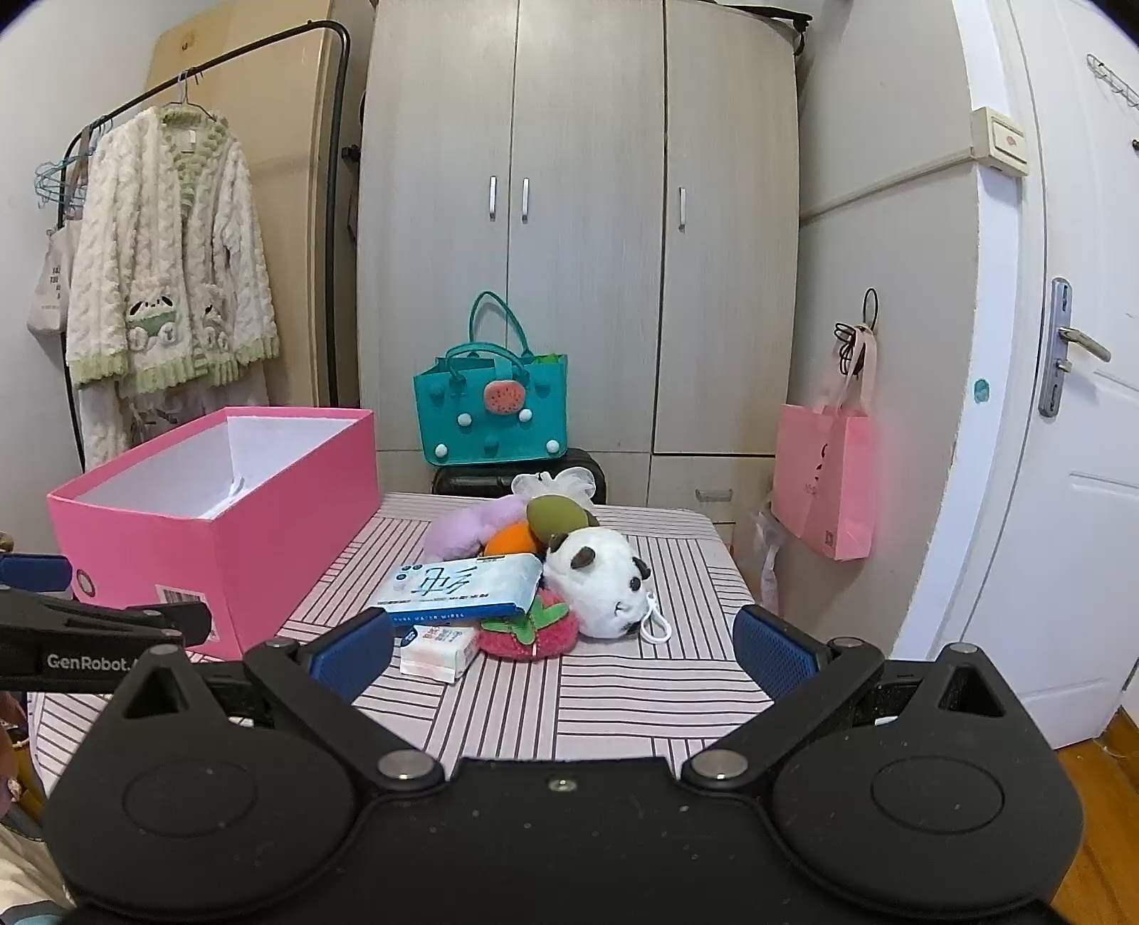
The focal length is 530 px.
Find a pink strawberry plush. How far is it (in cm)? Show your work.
Location: (547, 630)
Opposite edges: (494, 655), (569, 611)
Span in the image = √((569 − 494)² + (655 − 611)²) = 87 px
True span ≈ 5.7 cm
Distance from the camera = focal length × true span / span in the image = 530 × 5.7 / 87 = 34.7 cm
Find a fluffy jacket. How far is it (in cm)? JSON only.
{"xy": [171, 303], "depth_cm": 83.5}
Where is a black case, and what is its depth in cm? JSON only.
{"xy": [488, 479], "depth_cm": 106.2}
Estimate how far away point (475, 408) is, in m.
1.04
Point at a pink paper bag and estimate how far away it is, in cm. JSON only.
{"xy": [824, 499], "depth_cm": 91.9}
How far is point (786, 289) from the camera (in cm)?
115.9
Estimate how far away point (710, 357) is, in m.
1.22
